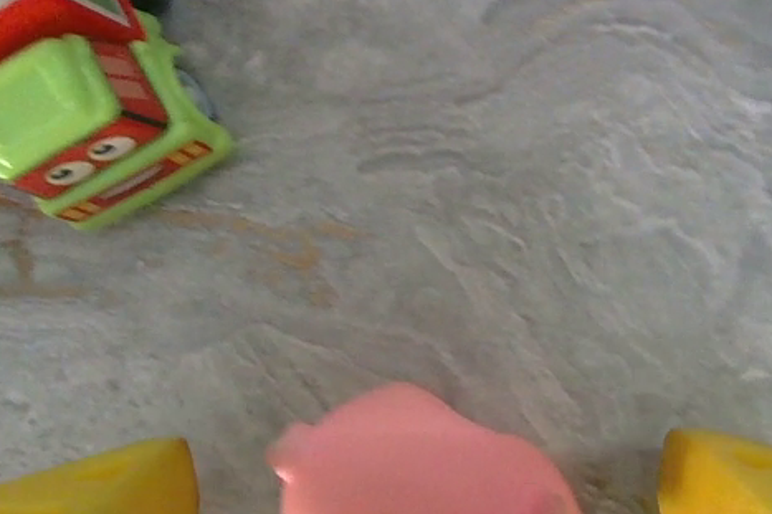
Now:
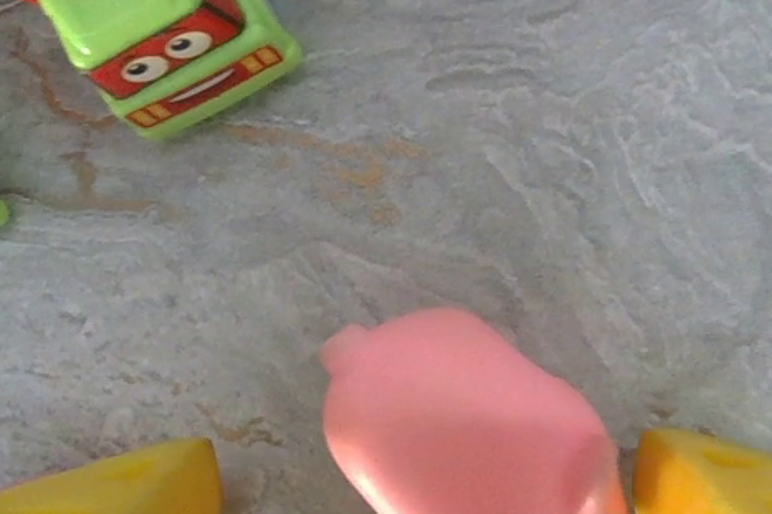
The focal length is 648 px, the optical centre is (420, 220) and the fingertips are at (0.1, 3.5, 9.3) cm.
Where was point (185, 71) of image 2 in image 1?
[111, 172]
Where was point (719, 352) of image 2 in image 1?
[652, 423]
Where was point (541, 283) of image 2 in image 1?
[476, 359]
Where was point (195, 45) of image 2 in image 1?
[118, 148]
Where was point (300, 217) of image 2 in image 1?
[238, 300]
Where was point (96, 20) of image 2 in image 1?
[13, 134]
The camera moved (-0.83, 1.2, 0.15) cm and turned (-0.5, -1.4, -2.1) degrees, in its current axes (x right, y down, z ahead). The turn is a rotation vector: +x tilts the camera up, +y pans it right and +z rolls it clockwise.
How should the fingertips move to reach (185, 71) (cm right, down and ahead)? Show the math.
In image 1: (111, 172)
Lens distortion: small
Without the rotation = (111, 172) rotated by (0.5, 1.4, 2.1) degrees = (132, 156)
Disparity in y = 156 - 71 = 85 px
Pixels from centre = 156 - 220 = -64 px
Depth = (focal length * move down - pixels from centre * move ahead) / disparity = (648 * 1.2 - (-64) * 0.15) / 85 = (777.6 - (-9.6)) / 85 = 787.2 / 85 = 9.3 cm
Right of the camera = (x - centre x) * depth / focal length = (185 - 420) * 9.3 / 648 = -3.4 cm
Down from the camera = (y - centre y) * depth / focal length = (71 - 220) * 9.3 / 648 = -2.1 cm
From the fingertips = (right, down, depth) - fingertips = (-3.4, -2.1, 9.3) - (0.1, 3.5, 9.3) = (-3.5, -5.6, 0.0) cm
Would the fingertips close on that exact spot? no
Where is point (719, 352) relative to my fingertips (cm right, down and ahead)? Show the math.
In image 1: (652, 423)
Lens distortion: small
Without the rotation = (652, 423) rotated by (0.5, 1.4, 2.1) degrees = (662, 427)
Disparity in y = 427 - 352 = 75 px
Pixels from centre = 427 - 220 = 207 px
Depth = (focal length * move down - pixels from centre * move ahead) / disparity = (648 * 1.2 - 207 * 0.15) / 75 = (777.6 - 31.05) / 75 = 746.55 / 75 = 10.0 cm
Right of the camera = (x - centre x) * depth / focal length = (719 - 420) * 10.0 / 648 = 4.6 cm
Down from the camera = (y - centre y) * depth / focal length = (352 - 220) * 10.0 / 648 = 2.0 cm
From the fingertips = (right, down, depth) - fingertips = (4.6, 2.0, 10.0) - (0.1, 3.5, 9.3) = (4.5, -1.5, 0.7) cm
Would the fingertips close on that exact spot? maybe
